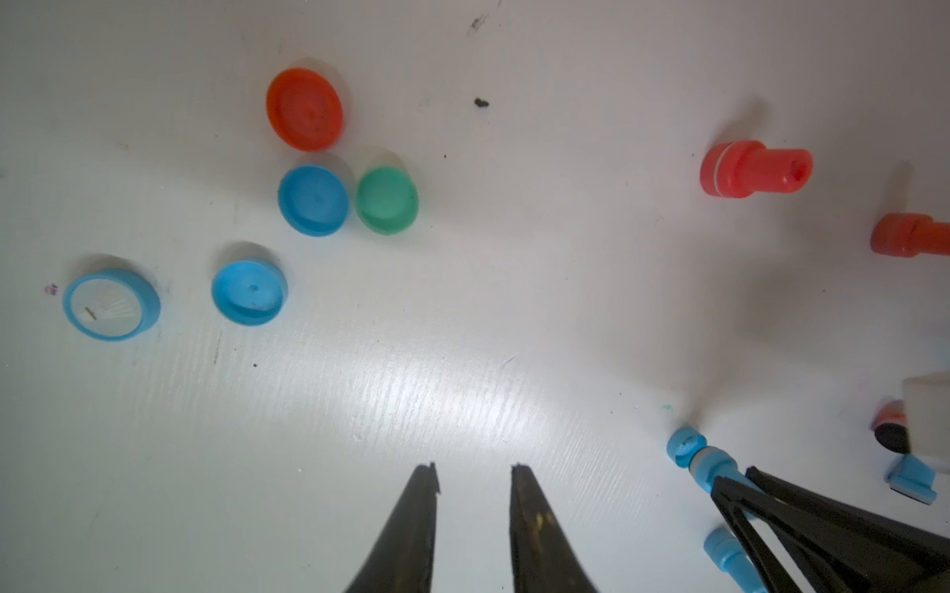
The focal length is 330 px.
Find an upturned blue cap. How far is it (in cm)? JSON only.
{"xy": [111, 304], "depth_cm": 12.8}
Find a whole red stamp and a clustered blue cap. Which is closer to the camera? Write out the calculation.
Whole red stamp: at (753, 170), depth ≈ 15.7 cm
Clustered blue cap: at (313, 200), depth ≈ 13.6 cm
Depths: 13.6 < 15.7
Closer: clustered blue cap
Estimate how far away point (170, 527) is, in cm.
16.4
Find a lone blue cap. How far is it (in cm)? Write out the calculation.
Position in the image: (249, 293)
Endpoints: (249, 259), (249, 325)
Apparent span = 325 - 259 = 66 px
True span ≈ 2.7 cm
Depth = focal length * true span / apparent span = 330 * 2.7 / 66 = 13.5 cm
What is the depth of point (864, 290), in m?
0.234
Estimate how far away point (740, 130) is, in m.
0.177
